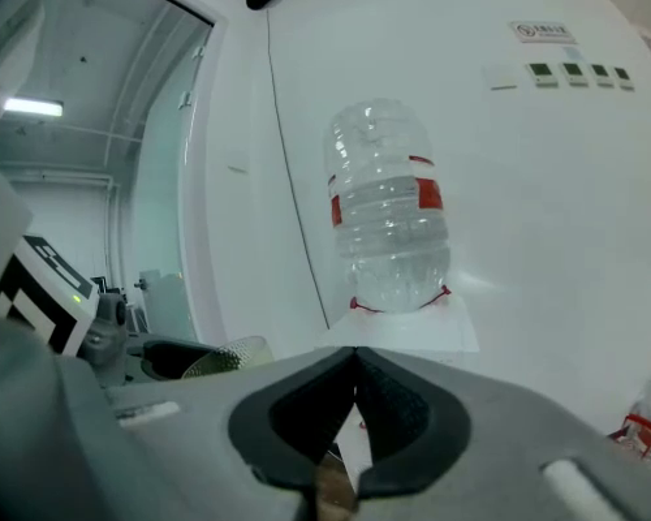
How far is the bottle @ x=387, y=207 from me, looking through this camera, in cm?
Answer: 32.1
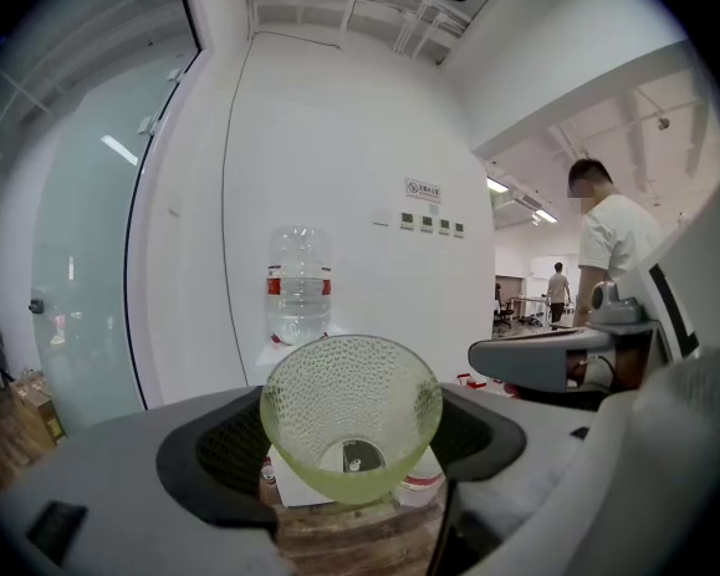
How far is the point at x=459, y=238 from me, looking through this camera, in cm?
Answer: 118.0
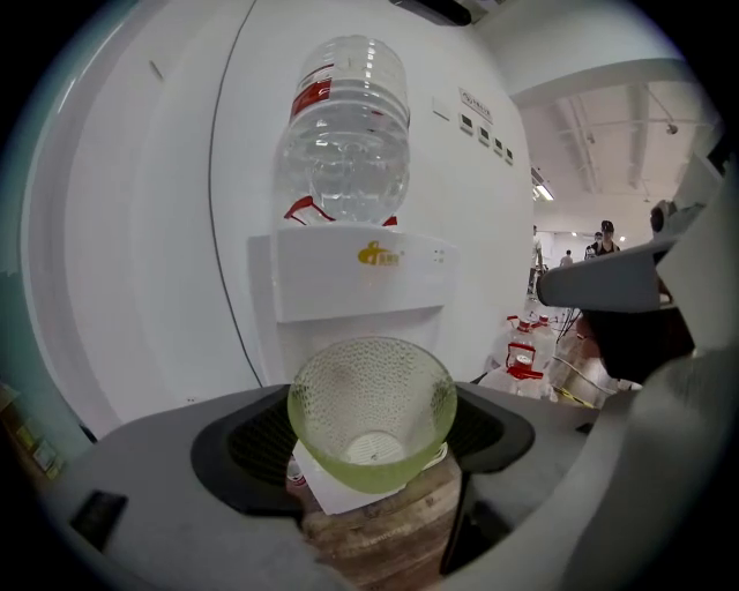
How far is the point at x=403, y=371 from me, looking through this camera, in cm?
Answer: 10.1
